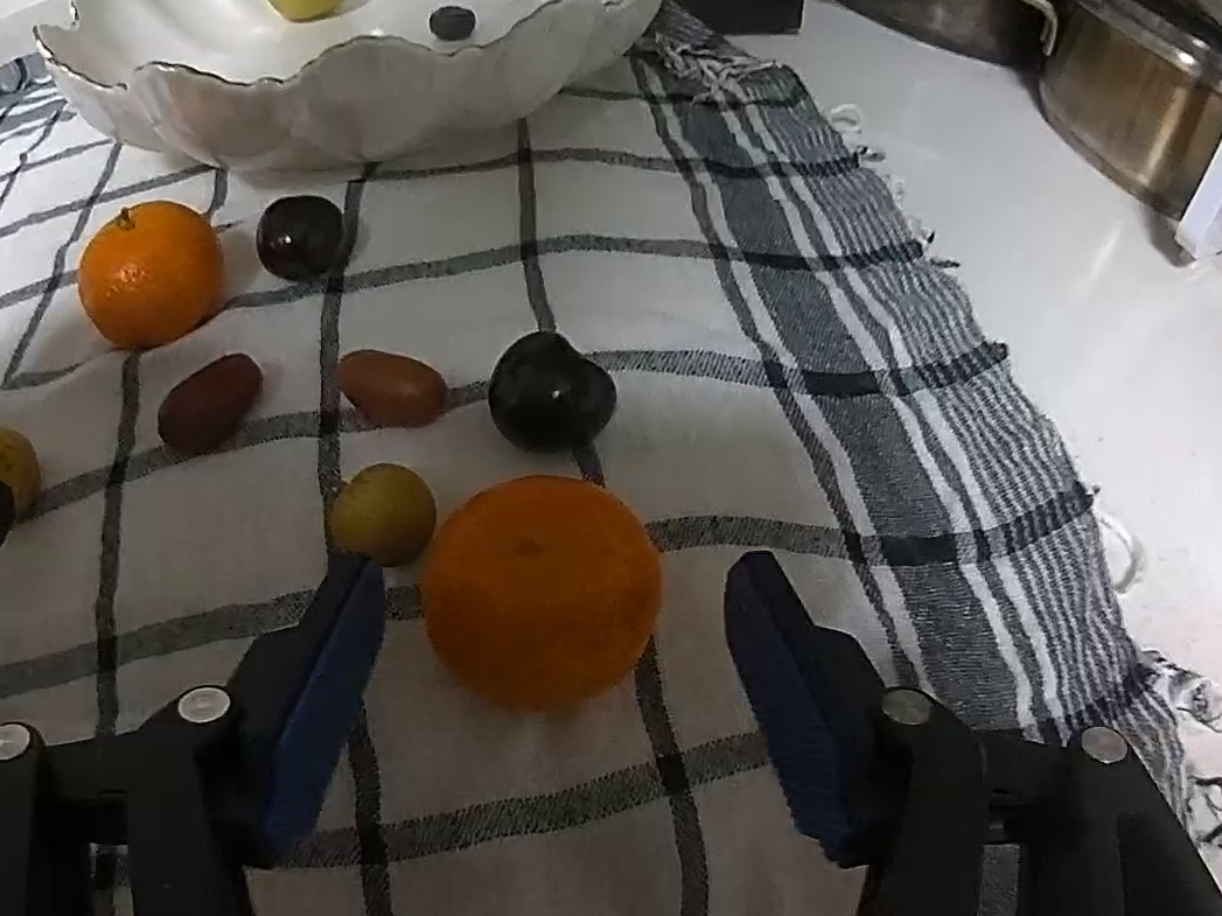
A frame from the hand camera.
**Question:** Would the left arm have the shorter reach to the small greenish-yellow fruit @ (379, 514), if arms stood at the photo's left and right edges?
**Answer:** Yes.

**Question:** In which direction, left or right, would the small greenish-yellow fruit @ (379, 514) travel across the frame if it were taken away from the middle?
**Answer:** Left.

